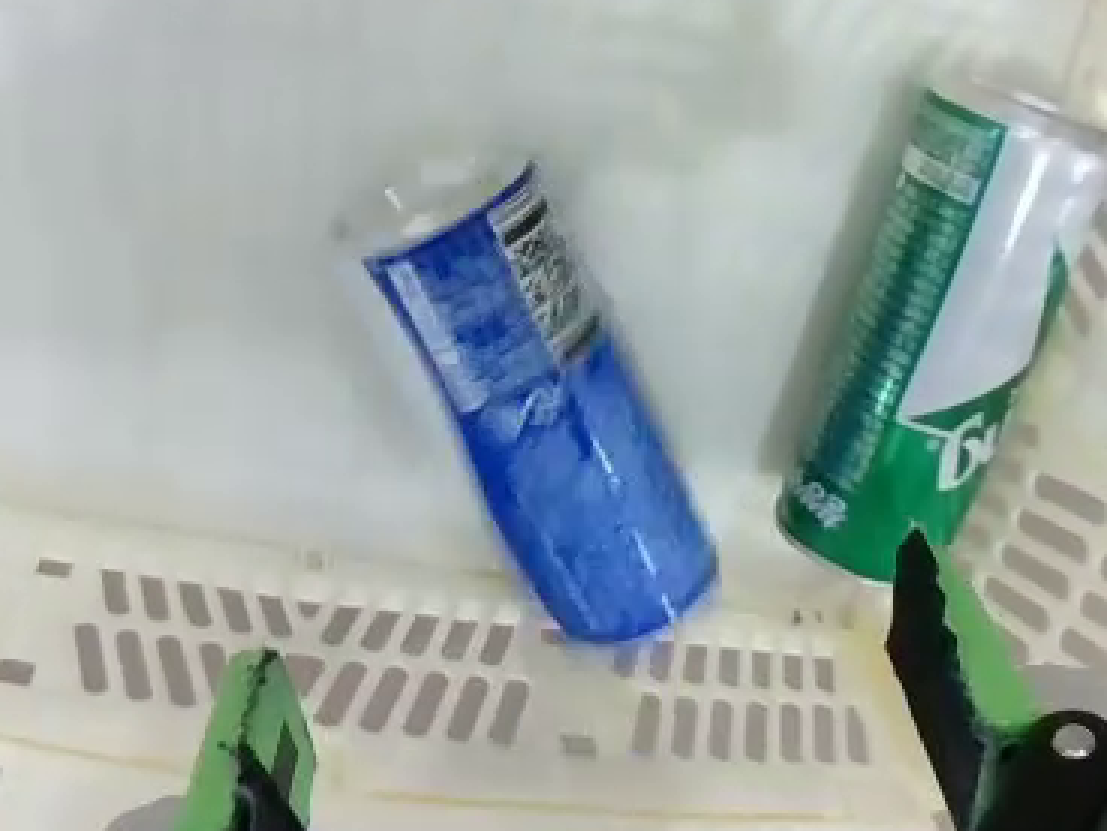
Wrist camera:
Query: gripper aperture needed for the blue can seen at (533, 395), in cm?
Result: Close to 4.4 cm.
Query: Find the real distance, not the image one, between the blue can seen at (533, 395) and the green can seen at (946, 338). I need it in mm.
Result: I get 103 mm.
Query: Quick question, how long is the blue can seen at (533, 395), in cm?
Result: Somewhere around 13.7 cm.
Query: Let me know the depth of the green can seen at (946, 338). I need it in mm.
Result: Roughly 256 mm.
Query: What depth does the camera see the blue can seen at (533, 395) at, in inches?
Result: It's 9.9 in away.
